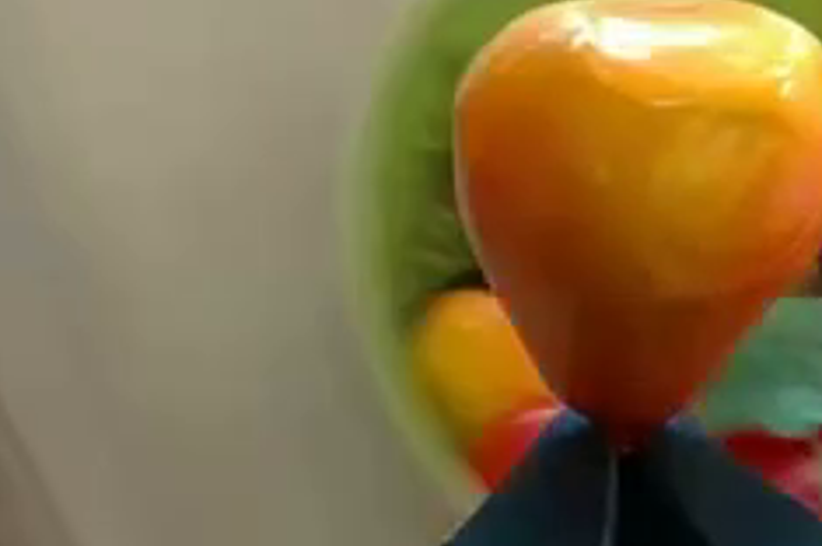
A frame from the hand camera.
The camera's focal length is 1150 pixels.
Could you tell me the width of the orange fruit at (652, 106)? Answer: Around 3.1 centimeters
